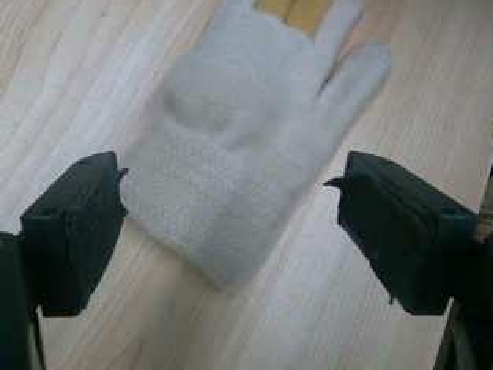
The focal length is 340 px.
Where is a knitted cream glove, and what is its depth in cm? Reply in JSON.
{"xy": [251, 117], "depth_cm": 16.0}
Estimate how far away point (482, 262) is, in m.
0.065
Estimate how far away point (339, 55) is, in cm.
19.9
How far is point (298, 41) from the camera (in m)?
0.185
